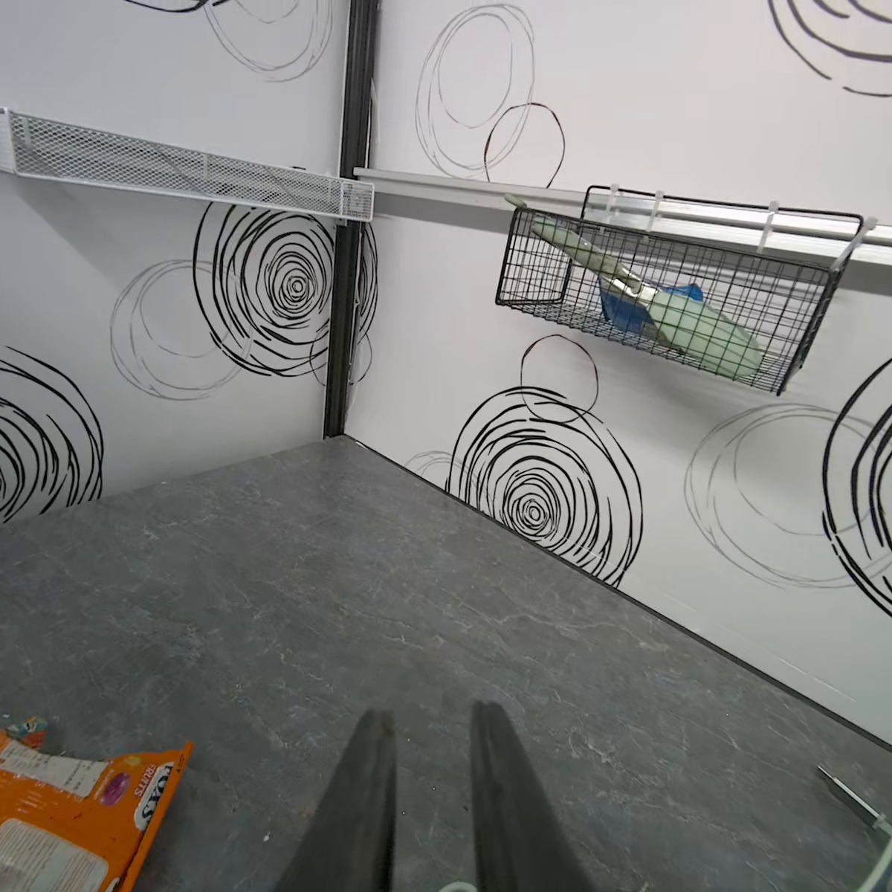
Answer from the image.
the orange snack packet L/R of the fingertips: left
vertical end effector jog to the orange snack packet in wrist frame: down by 21.3 cm
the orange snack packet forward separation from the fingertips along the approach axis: 10.0 cm
